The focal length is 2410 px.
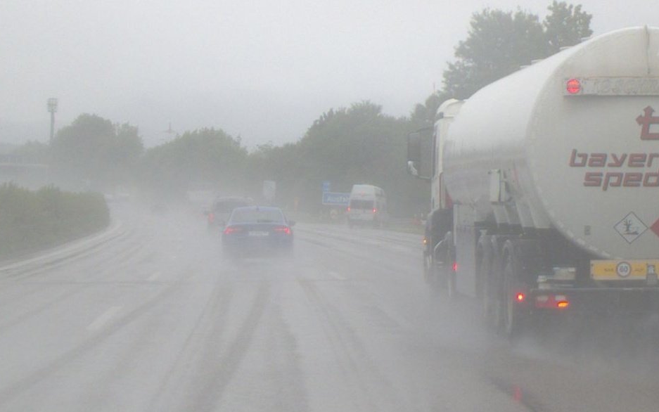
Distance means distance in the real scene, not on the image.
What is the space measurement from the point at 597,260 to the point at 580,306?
62 cm

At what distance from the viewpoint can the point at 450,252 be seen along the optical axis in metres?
23.3

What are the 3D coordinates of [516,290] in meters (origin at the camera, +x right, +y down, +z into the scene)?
(1.81, 0.82, 23.32)

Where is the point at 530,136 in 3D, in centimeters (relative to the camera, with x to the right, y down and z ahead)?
(194, -67, 2334)

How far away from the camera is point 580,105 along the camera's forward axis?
76.4 feet

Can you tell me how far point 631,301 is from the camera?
23.2 metres

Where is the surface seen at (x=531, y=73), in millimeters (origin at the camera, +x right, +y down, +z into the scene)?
(1953, -1274, 23329)

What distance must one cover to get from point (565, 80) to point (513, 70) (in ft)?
1.67

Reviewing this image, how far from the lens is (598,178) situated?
76.0ft

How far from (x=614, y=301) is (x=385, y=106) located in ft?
9.52

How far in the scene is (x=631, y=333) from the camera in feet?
76.1

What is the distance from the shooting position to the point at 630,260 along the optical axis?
76.4 feet

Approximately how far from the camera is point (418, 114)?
23279mm

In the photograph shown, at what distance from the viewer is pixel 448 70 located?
2331 centimetres

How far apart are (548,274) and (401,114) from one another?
82.0 inches

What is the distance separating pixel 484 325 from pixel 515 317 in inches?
14.3

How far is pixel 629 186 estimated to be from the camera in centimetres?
2318
